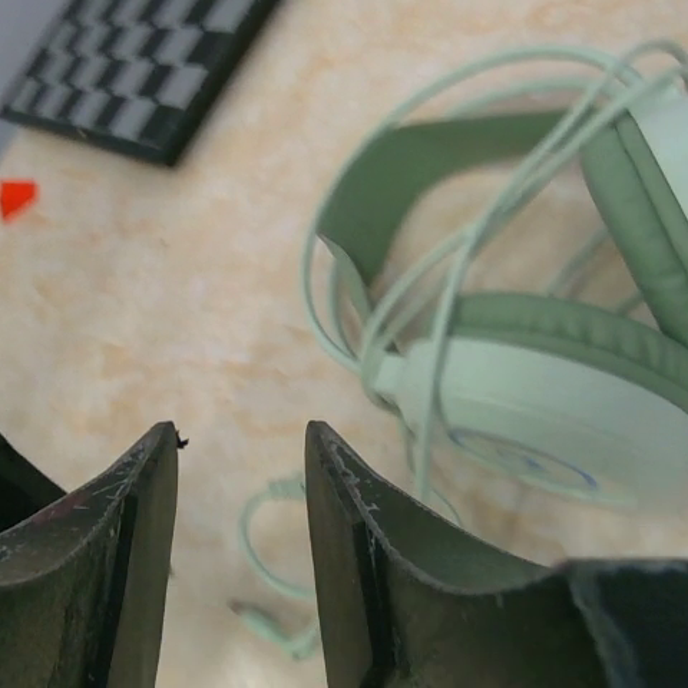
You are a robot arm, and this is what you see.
Q1. lateral delta fingertips to the mint-green headset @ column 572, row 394
I need it in millimetres. No need to be exact.
A1. right 93 millimeters

Q2. Distance of the mint-green headset from the lens? I need it in millimetres. No need to be exact.
A2. 176 millimeters

